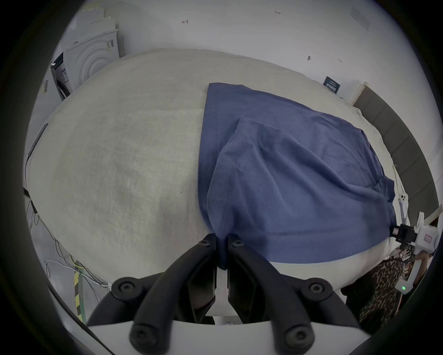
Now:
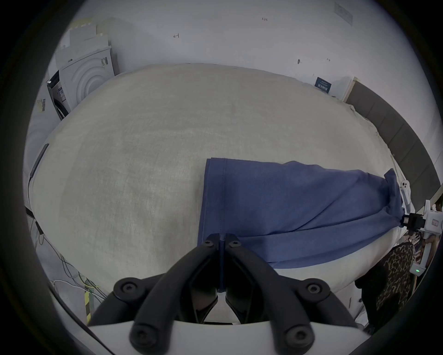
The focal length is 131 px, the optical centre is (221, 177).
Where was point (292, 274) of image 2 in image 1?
hidden
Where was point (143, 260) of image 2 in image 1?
[117, 239]
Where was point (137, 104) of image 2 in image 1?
[136, 84]
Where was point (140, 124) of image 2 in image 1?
[135, 103]
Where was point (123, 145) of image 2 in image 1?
[115, 124]
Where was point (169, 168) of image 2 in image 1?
[154, 147]
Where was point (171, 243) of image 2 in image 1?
[146, 224]
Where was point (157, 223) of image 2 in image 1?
[134, 201]
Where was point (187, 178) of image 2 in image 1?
[171, 158]
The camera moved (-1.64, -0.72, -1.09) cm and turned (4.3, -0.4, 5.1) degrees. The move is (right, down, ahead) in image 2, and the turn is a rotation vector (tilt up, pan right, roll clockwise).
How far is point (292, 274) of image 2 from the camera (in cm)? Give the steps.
Match in image 1: hidden, so can't triangulate
Depth ≈ 10.7 cm
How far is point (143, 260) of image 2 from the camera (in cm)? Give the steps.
Match in image 1: (117, 239)
Lens distortion: too large to triangulate
Depth ≈ 9.8 cm
